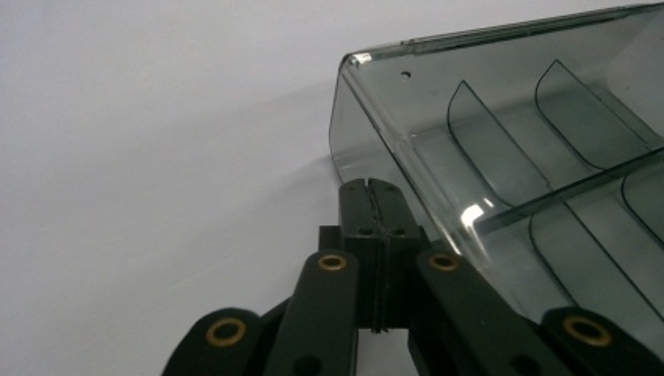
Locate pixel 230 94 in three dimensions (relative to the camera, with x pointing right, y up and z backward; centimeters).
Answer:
(-4.7, 4.4, -15.9)

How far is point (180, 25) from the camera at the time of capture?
0.588 ft

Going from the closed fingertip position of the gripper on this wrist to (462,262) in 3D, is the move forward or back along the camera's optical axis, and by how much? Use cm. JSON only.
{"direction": "back", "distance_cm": 4.4}

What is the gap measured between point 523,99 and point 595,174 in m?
0.05

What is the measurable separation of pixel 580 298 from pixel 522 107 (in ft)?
0.33

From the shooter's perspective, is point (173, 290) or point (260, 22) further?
point (260, 22)

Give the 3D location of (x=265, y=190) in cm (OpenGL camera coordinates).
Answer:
(-2.7, -0.1, -13.5)

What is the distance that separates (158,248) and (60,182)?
4.7 cm

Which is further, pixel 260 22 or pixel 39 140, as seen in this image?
pixel 260 22

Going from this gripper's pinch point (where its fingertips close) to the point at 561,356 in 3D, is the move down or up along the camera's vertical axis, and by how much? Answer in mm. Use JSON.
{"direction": "down", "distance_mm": 19}

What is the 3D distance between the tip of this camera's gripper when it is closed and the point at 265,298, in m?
0.04

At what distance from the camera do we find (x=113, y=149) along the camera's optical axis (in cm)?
13.4

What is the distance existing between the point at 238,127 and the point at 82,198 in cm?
6.4

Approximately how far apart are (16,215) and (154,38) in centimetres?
10.3

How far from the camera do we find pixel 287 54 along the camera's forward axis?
18.0 cm

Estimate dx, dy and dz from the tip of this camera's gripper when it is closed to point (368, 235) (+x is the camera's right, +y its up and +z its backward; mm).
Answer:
(-1, -3, 36)

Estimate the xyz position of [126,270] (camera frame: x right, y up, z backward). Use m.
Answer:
(-0.068, -0.027, -0.112)

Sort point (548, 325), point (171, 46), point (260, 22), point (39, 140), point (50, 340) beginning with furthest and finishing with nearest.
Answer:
point (260, 22) → point (171, 46) → point (39, 140) → point (50, 340) → point (548, 325)

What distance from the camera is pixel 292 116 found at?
15.7 centimetres

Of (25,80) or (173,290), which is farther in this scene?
(25,80)

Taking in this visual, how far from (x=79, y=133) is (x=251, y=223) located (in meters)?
0.08

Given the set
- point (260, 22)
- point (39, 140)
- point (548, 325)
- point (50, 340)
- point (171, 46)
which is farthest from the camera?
point (260, 22)

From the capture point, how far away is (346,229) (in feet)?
0.26

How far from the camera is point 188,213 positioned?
0.12 metres

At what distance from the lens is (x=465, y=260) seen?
70 millimetres

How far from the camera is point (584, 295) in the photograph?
0.13 m

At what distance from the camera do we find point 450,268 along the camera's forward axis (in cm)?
6.8
